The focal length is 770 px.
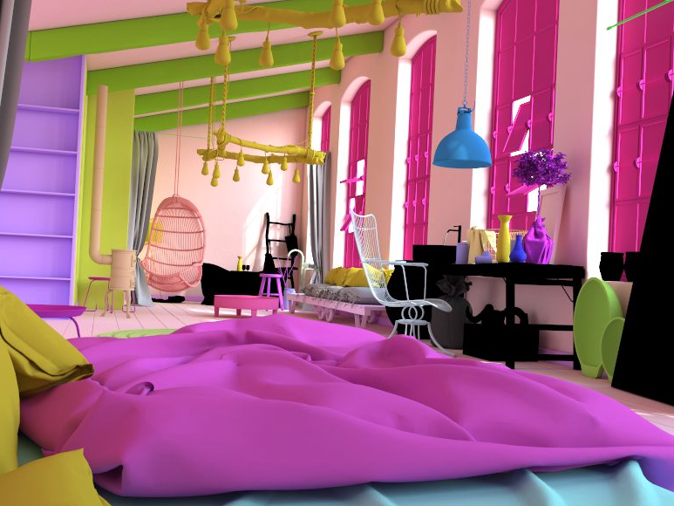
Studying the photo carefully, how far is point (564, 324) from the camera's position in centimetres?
605

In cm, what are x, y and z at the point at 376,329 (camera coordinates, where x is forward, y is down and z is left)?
(946, 93, -48)

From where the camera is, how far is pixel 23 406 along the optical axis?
1992 mm

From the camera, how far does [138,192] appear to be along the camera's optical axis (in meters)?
12.2

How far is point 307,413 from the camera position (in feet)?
5.06

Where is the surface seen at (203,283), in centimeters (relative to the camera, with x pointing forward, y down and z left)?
(1333, 54, 230)

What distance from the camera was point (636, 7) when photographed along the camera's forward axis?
6067mm

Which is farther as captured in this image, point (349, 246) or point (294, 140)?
point (294, 140)

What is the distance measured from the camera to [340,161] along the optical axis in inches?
506

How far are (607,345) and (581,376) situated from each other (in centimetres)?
36

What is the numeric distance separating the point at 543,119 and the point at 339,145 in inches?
235

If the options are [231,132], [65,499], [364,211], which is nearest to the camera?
[65,499]

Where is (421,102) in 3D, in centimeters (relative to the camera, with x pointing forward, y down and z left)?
(1010, -196, -110)

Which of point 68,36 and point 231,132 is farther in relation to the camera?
point 231,132

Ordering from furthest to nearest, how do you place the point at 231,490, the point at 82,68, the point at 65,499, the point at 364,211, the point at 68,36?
the point at 364,211 > the point at 82,68 > the point at 68,36 > the point at 231,490 > the point at 65,499

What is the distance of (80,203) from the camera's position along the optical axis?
9879 millimetres

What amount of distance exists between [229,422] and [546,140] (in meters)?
6.25

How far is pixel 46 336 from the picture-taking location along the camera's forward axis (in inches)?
80.4

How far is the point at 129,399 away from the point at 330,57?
980 centimetres

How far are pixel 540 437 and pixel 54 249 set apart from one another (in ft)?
25.8

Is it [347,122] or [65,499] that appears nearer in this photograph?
[65,499]

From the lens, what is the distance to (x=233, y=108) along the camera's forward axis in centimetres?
1442

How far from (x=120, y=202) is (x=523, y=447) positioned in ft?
32.3
